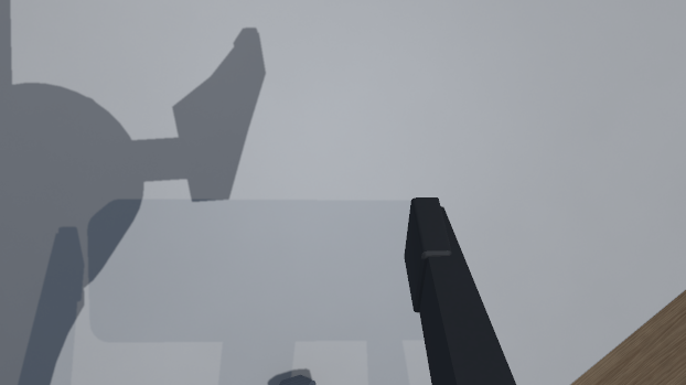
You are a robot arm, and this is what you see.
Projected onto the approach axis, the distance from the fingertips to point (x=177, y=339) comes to 7 cm.
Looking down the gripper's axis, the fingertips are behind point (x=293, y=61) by 13 cm.
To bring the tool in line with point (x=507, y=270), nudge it right.
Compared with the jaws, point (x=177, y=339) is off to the left.
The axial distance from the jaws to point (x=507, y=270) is 10 cm.
